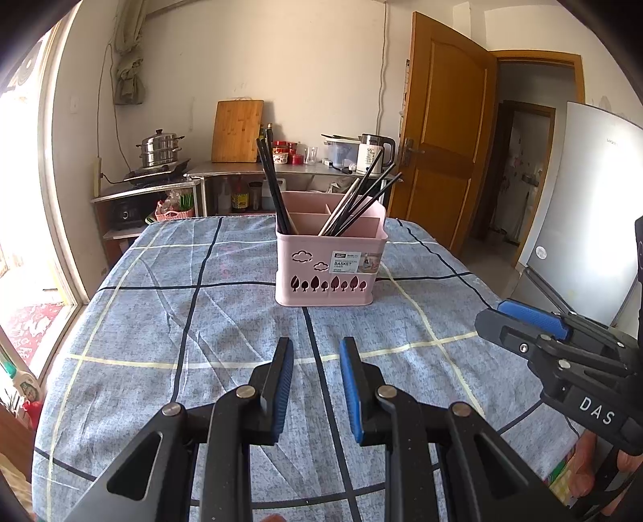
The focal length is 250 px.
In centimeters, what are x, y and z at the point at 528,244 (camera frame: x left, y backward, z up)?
(-241.8, -205.3, 42.5)

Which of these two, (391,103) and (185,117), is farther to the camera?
(391,103)

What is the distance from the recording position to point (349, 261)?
0.329 meters

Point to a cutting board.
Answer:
[237,130]

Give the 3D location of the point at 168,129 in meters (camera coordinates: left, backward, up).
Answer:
(1.031, -1.220, 1.041)

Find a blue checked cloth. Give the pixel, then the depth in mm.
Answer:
(201, 321), 304 mm

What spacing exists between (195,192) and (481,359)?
1343 mm

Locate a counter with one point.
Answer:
(257, 168)

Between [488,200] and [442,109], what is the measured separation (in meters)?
2.011

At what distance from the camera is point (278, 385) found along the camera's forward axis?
83 millimetres

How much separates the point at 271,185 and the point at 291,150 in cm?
146.0

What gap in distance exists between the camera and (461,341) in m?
0.312

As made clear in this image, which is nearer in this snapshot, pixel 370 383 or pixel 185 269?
pixel 370 383

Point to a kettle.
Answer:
[373,151]

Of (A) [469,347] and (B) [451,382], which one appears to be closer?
(B) [451,382]

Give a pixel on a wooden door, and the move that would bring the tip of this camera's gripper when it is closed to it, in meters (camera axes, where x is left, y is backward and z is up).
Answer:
(442, 132), offset (-0.816, -1.128, 1.012)

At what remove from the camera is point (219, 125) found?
1282mm

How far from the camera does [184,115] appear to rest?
3.949 ft

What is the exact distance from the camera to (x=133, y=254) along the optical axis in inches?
16.74

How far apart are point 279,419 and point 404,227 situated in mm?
661

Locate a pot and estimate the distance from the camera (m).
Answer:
(160,151), 1.043 m

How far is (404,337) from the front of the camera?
0.317 m

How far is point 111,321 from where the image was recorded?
27.1 cm
